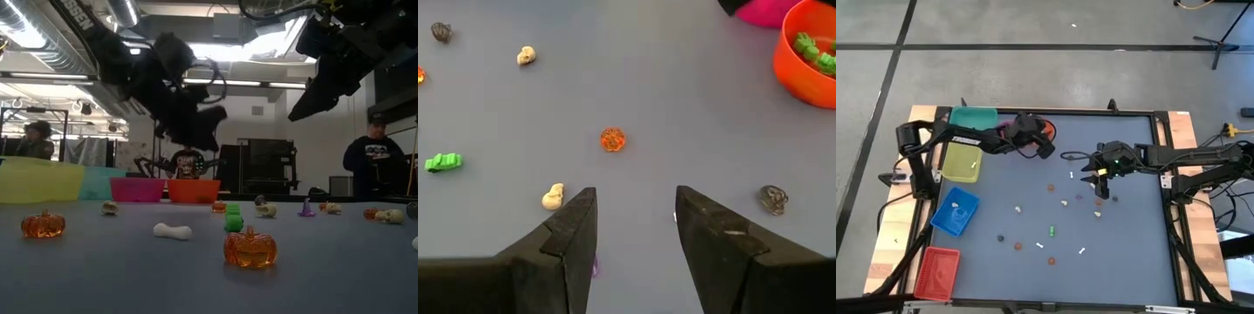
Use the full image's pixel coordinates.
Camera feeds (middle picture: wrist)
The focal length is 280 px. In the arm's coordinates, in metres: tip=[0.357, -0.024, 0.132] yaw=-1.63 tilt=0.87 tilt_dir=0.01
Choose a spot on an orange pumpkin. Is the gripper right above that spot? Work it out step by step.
Orange pumpkin: at (613, 139)
Where the gripper would land: (634, 260)
Gap right in the image ~ -0.015 m
Gap up in the image ~ 0.106 m
Image right, in the arm's axes = (cos(yaw), sin(yaw)) = (cos(-1.63), sin(-1.63)) = (-0.059, -0.998)
Image up, in the arm's axes = (-sin(yaw), cos(yaw)) = (0.998, -0.059)
Move = gap right * image right + gap up * image up = -0.015 * (-0.059, -0.998) + 0.106 * (0.998, -0.059) = (0.107, 0.009) m
Target = tip + move = (0.357, -0.024) + (0.107, 0.009) = (0.464, -0.015) m
Length of the move = sqrt(0.107**2 + 0.009**2) = 0.107 m
Lined up (within 0.02 m)? 0.107 >= 0.02, so no
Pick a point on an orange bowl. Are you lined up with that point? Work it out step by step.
Orange bowl: at (831, 53)
Where the gripper would land: (634, 260)
Gap right in the image ~ 0.220 m
Gap up in the image ~ 0.207 m
Image right, in the arm's axes = (cos(yaw), sin(yaw)) = (cos(-1.63), sin(-1.63)) = (-0.059, -0.998)
Image up, in the arm's axes = (-sin(yaw), cos(yaw)) = (0.998, -0.059)
Move = gap right * image right + gap up * image up = 0.220 * (-0.059, -0.998) + 0.207 * (0.998, -0.059) = (0.194, -0.232) m
Target = tip + move = (0.357, -0.024) + (0.194, -0.232) = (0.551, -0.256) m
Length of the move = sqrt(0.194**2 + (-0.232)**2) = 0.302 m
Lined up (within 0.02 m)? 0.302 >= 0.02, so no
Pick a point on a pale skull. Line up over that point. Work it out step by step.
Pale skull: at (554, 196)
Where the gripper would land: (634, 260)
Gap right in the image ~ -0.065 m
Gap up in the image ~ 0.049 m
Image right, in the arm's axes = (cos(yaw), sin(yaw)) = (cos(-1.63), sin(-1.63)) = (-0.059, -0.998)
Image up, in the arm's axes = (-sin(yaw), cos(yaw)) = (0.998, -0.059)
Move = gap right * image right + gap up * image up = -0.065 * (-0.059, -0.998) + 0.049 * (0.998, -0.059) = (0.053, 0.062) m
Target = tip + move = (0.357, -0.024) + (0.053, 0.062) = (0.410, 0.038) m
Length of the move = sqrt(0.053**2 + 0.062**2) = 0.082 m
Already lined up (within 0.02 m)? 0.082 >= 0.02, so no
